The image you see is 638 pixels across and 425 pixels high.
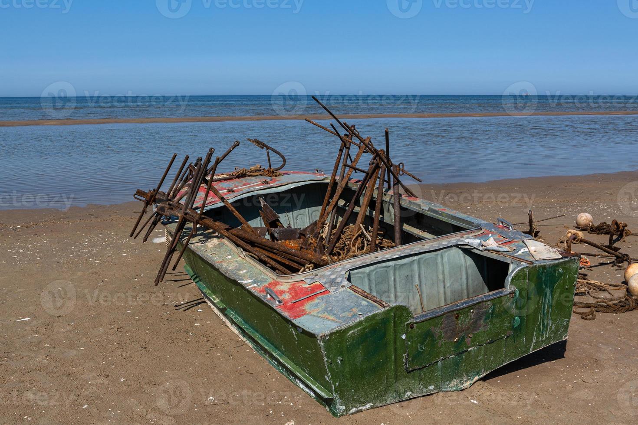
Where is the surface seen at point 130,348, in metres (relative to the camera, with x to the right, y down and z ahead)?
(-1.94, 1.41, 5.25)

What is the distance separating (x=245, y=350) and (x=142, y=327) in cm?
140

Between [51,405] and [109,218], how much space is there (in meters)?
6.61

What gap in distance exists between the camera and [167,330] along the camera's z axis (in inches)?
223

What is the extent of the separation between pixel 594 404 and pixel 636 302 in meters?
2.19

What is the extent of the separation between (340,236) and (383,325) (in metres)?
2.65

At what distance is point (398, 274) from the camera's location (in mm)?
4695

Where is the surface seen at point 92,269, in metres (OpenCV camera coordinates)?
(-3.35, 0.84, 7.52)

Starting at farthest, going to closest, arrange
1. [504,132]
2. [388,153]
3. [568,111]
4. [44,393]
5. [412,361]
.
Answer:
1. [568,111]
2. [504,132]
3. [388,153]
4. [44,393]
5. [412,361]

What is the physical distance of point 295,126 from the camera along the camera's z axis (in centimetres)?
3016

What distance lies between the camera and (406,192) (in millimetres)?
6621

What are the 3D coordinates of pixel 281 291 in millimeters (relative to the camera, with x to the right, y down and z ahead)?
(-306, 650, 4203)

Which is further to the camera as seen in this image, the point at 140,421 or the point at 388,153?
the point at 388,153

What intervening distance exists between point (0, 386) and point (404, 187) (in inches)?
189

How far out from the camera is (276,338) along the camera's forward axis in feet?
13.8

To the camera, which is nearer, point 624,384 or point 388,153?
point 624,384

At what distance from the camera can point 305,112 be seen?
43.1 meters

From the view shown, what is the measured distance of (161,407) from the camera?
13.9 feet

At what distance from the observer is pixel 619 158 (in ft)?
57.1

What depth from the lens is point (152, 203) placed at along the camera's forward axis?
21.0 ft

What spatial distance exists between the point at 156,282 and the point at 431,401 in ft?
9.85

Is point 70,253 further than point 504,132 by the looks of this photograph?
No

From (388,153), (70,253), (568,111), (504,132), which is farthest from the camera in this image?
(568,111)
